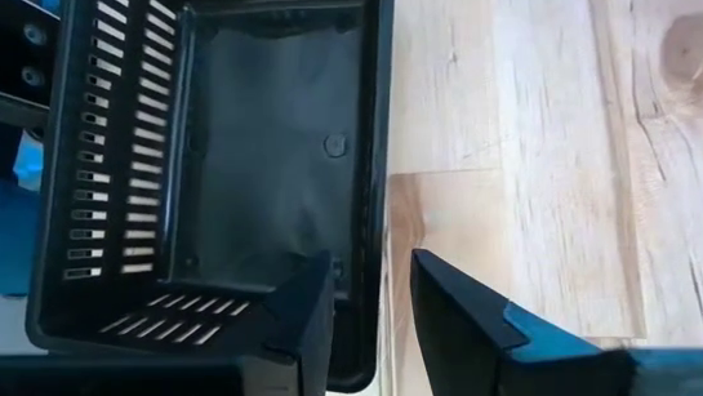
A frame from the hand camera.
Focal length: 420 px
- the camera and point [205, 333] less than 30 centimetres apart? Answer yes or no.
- Yes
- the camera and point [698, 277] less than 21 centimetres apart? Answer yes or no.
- Yes
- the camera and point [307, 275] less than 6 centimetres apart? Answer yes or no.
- No
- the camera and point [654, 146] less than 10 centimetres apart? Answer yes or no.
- No
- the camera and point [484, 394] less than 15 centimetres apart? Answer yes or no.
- Yes
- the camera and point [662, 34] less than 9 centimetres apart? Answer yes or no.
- No
